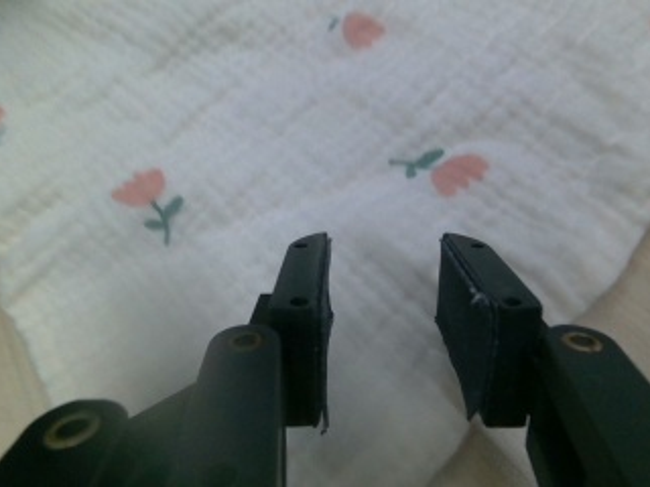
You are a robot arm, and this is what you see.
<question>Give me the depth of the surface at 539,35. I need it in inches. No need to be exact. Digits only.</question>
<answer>6</answer>
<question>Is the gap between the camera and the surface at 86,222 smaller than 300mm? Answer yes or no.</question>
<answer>Yes.</answer>
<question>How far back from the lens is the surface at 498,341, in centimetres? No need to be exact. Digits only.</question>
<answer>7</answer>
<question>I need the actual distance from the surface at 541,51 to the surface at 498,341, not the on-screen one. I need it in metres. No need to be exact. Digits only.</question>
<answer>0.12</answer>
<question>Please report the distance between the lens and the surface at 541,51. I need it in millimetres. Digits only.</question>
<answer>147</answer>
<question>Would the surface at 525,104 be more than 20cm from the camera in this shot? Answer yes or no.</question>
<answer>No.</answer>
